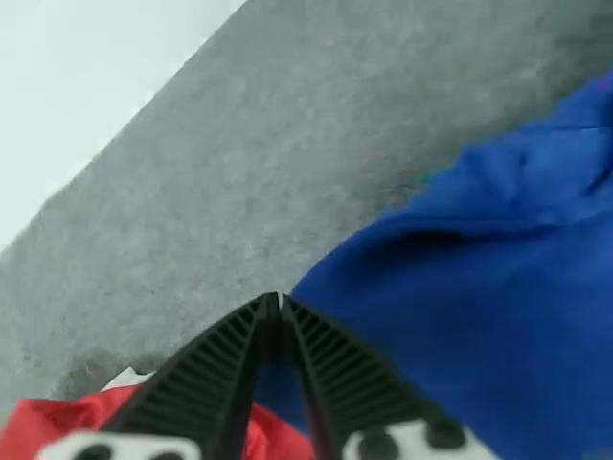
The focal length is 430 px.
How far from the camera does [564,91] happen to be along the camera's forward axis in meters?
0.292

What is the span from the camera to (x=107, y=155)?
43.4cm

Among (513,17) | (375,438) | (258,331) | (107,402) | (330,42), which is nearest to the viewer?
(375,438)

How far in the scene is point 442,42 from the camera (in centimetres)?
33.6

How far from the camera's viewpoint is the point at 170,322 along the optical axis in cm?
34.9

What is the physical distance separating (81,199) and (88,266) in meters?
0.073

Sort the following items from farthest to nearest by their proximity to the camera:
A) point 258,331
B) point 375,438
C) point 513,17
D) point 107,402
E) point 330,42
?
point 330,42, point 513,17, point 107,402, point 258,331, point 375,438

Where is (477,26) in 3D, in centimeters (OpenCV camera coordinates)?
(13.1, -15.5, 33.0)

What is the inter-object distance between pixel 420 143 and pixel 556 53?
10.9 centimetres

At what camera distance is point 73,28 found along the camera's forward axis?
362 mm

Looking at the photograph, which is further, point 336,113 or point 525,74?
point 336,113

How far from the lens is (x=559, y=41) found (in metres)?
0.303

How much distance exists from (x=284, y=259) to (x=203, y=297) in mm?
75

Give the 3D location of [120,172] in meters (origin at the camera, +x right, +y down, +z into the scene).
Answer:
(-0.179, -0.056, 0.420)

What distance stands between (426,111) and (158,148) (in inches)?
9.71

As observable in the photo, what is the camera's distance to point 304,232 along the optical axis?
331mm

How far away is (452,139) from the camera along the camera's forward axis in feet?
1.019

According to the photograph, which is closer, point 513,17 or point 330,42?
point 513,17

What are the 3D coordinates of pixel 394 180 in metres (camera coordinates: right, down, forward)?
(0.065, -0.037, 0.317)

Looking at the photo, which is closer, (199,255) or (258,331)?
(258,331)

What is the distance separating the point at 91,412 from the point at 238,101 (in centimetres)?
27.3

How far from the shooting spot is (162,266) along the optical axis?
36.9 centimetres

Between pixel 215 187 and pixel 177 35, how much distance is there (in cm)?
16.1
